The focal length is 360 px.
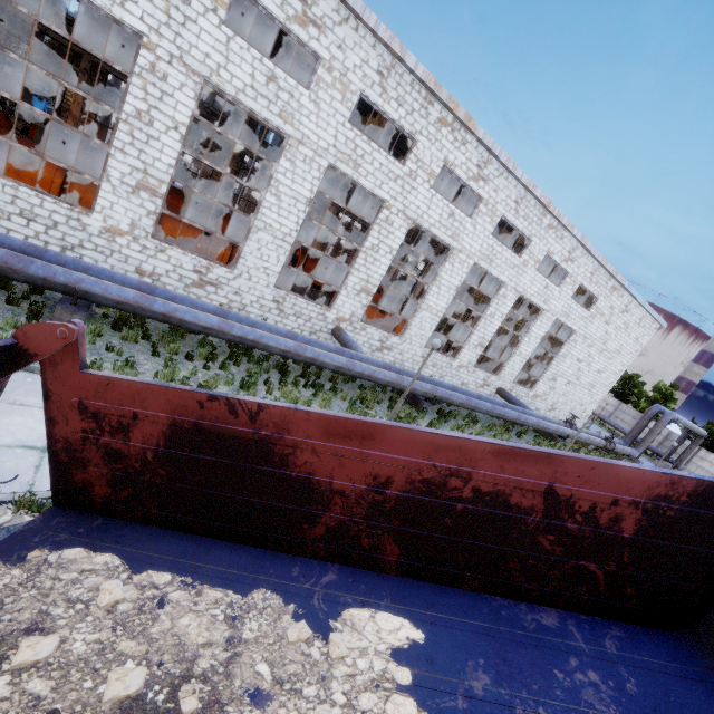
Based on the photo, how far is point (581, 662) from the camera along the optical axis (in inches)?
101

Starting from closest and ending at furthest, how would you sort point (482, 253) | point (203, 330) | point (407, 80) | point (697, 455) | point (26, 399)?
point (26, 399), point (203, 330), point (407, 80), point (482, 253), point (697, 455)

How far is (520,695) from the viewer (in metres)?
2.29

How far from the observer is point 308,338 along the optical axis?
12.5 meters

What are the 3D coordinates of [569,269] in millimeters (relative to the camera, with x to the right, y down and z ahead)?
(12902, -5316, 21672)

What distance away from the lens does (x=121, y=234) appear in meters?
11.6

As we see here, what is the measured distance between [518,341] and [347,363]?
15.4m

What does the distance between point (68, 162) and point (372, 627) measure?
17142mm

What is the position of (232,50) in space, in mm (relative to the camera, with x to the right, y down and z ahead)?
(-3708, -9128, 10641)

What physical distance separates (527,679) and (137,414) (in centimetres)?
345

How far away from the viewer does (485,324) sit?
68.4 feet

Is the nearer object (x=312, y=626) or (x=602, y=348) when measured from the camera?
(x=312, y=626)

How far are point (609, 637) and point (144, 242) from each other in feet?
46.8

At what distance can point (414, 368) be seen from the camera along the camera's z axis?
2011 cm

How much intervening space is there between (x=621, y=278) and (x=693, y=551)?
27.0 meters

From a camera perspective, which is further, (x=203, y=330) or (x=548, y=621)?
(x=203, y=330)

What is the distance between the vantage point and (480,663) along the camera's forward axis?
2.45 metres

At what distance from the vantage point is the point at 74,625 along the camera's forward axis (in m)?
2.30

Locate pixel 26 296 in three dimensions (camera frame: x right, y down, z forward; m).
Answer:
(-7.90, -1.45, 8.52)

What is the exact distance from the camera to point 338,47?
11.7 meters

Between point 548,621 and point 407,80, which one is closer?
point 548,621

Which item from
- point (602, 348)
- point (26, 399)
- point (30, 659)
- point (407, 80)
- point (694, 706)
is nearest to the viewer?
point (30, 659)

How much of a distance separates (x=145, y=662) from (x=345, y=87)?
15.1 meters
